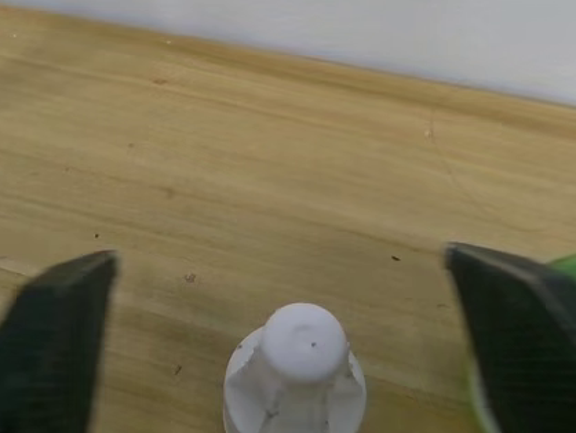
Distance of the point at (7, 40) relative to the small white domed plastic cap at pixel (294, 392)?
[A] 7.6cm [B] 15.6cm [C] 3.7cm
[B] 15.6cm
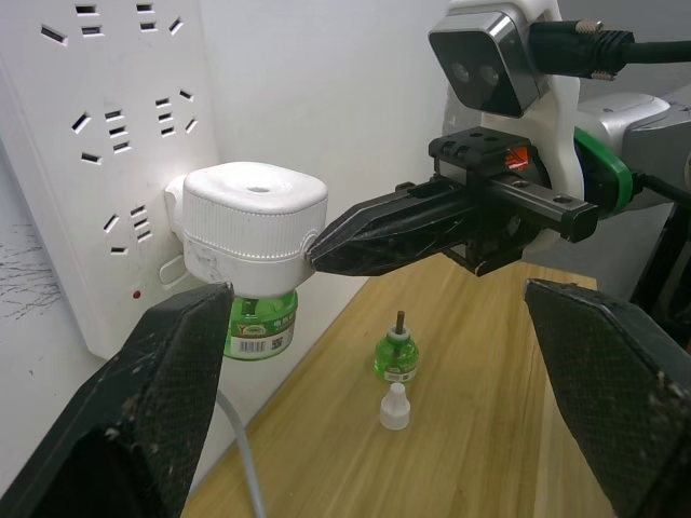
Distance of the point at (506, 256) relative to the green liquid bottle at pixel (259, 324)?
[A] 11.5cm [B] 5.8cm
[A] 11.5cm
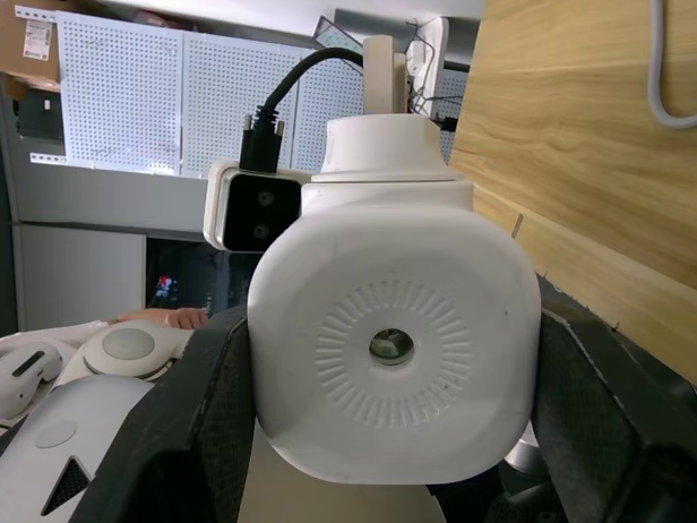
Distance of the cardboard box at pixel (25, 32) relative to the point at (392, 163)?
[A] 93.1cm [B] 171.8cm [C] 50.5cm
[B] 171.8cm
